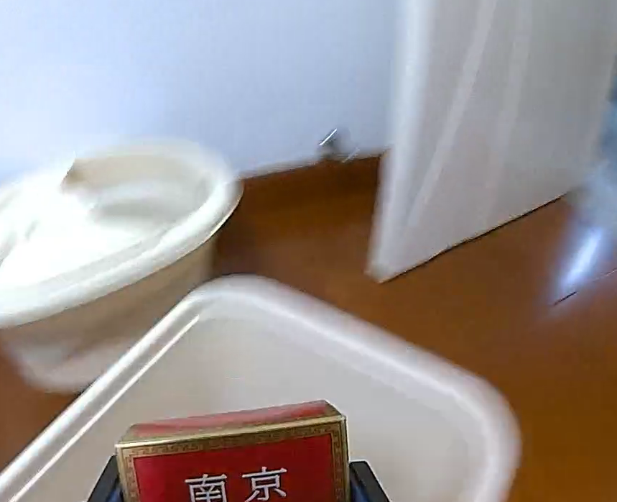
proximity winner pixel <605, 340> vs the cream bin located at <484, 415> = the cream bin located at <484, 415>
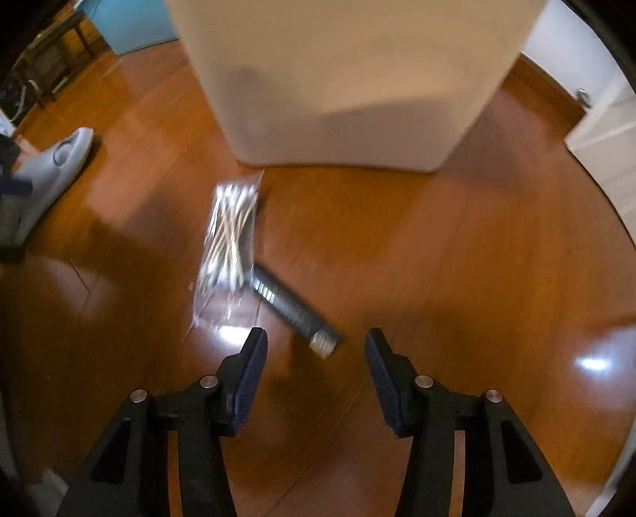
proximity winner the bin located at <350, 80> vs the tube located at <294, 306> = the bin
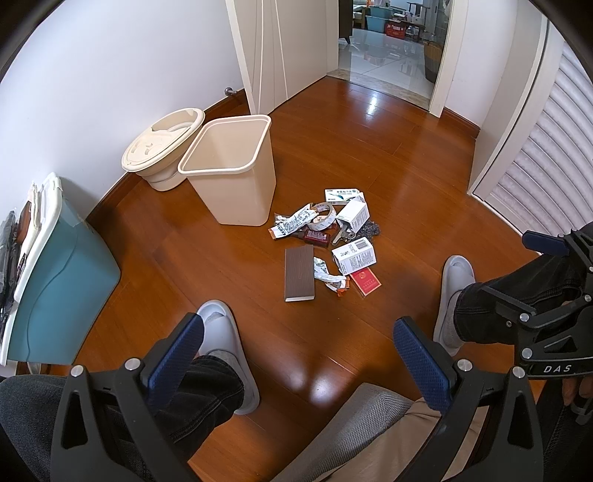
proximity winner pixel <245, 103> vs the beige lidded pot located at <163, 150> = the beige lidded pot located at <163, 150>
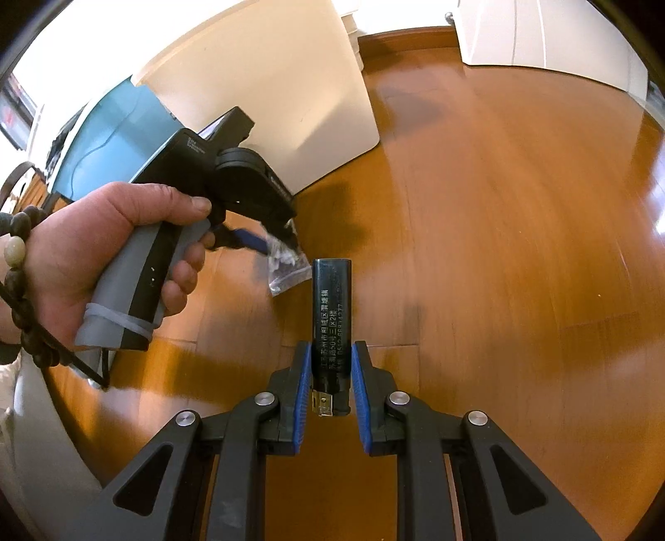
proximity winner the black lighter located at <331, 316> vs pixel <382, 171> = the black lighter located at <331, 316>
